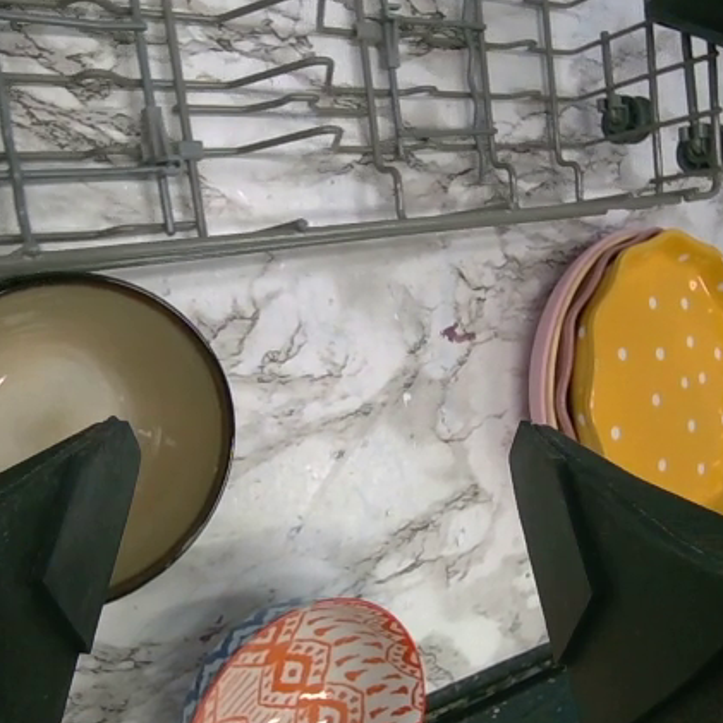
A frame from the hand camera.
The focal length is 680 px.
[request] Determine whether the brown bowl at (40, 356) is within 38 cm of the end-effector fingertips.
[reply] Yes
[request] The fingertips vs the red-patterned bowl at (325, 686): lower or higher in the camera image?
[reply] Higher
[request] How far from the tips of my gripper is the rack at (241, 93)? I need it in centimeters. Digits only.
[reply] 21.7
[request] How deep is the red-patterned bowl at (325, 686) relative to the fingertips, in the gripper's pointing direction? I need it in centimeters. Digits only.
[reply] 0.6
